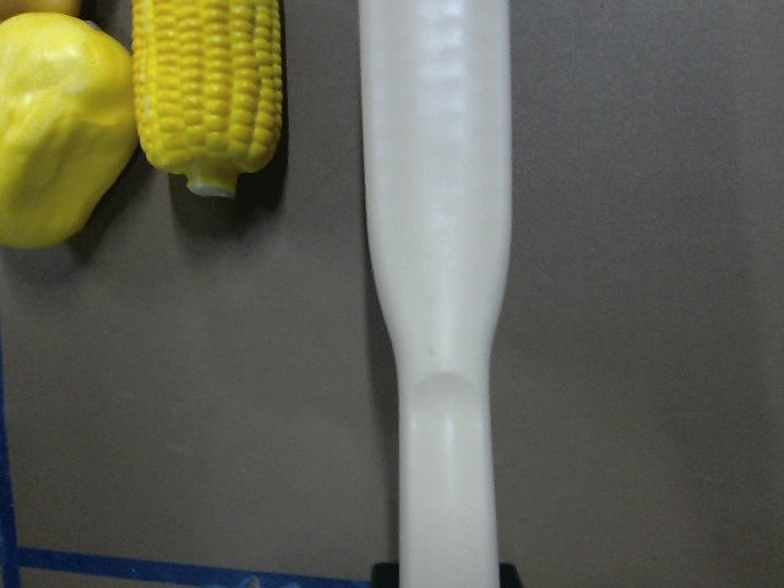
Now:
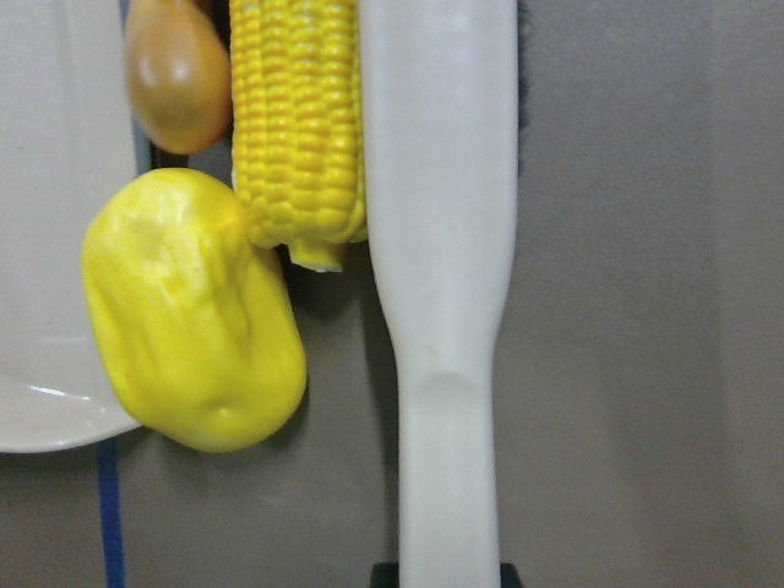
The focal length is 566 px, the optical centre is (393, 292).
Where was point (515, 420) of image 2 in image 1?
[310, 320]
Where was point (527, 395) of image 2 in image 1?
[319, 297]
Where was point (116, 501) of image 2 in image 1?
out of view
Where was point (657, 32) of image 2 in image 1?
out of view
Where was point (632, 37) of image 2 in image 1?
out of view
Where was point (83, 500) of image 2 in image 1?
out of view
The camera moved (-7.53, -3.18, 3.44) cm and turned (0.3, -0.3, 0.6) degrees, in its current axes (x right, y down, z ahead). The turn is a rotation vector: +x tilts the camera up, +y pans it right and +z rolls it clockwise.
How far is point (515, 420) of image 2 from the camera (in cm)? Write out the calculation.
Match in image 1: (310, 320)
Lens distortion: small
Corrected for the turn = (310, 320) rotated by (-0.3, 0.3, -0.6) degrees = (313, 324)
Shift in x = 313 - 515 = -202 px
Pixels from centre = 313 - 393 = -80 px
Depth = (focal length * move right - pixels from centre * move ahead) / shift = (566 * (-7.53) - (-80) * 3.44) / (-202) = (-4261.98 - (-275.2)) / (-202) = -3986.78 / (-202) = 19.7 cm
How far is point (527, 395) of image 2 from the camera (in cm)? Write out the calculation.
Match in image 1: (319, 297)
Lens distortion: small
Corrected for the turn = (319, 297) rotated by (-0.3, 0.3, -0.6) degrees = (322, 301)
Shift in x = 322 - 527 = -205 px
Pixels from centre = 322 - 393 = -71 px
Depth = (focal length * move right - pixels from centre * move ahead) / shift = (566 * (-7.53) - (-71) * 3.44) / (-205) = (-4261.98 - (-244.24)) / (-205) = -4017.74 / (-205) = 19.6 cm
